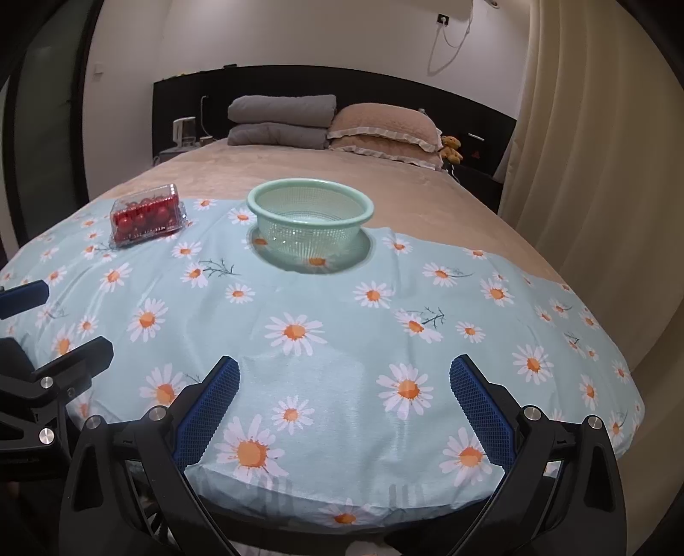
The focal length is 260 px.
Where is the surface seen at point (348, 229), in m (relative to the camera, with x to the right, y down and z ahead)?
(0.010, -0.079, 0.370)

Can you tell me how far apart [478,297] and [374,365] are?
224mm

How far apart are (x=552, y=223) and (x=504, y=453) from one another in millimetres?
1499

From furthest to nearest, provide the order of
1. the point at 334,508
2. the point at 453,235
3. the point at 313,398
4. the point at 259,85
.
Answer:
the point at 259,85
the point at 453,235
the point at 313,398
the point at 334,508

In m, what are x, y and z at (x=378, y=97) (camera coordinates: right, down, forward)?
(0.257, -1.295, 1.480)

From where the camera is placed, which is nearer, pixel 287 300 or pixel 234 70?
pixel 287 300

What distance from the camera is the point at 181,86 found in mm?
1395

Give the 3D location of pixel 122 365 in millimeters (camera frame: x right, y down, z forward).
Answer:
(-240, 89, 204)

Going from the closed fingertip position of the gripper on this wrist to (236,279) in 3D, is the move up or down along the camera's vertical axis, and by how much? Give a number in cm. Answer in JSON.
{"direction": "up", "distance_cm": 4.3}

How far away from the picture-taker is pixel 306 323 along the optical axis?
29.5 centimetres

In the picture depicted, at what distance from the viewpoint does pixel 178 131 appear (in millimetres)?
1360

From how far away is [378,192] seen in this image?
744 millimetres

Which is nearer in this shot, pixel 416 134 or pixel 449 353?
pixel 449 353

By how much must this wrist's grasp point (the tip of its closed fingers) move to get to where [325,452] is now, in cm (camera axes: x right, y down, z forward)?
(-1.4, 10.6, 6.1)

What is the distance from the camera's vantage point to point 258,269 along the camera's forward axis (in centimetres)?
36.5

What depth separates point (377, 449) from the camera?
195mm

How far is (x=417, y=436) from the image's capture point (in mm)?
204

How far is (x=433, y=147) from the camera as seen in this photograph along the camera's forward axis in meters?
1.300

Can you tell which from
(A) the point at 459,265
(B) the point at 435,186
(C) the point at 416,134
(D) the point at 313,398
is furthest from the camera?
(C) the point at 416,134

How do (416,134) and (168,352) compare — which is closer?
(168,352)

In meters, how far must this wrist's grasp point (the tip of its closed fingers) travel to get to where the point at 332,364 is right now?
0.133

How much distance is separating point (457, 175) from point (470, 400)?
5.870 ft

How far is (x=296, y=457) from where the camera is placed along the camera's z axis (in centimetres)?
18.4

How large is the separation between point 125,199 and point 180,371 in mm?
413

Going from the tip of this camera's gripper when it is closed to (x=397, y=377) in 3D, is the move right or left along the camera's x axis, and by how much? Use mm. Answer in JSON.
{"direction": "right", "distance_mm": 56}

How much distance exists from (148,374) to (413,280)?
1.224 ft

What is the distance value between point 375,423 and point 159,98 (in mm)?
2658
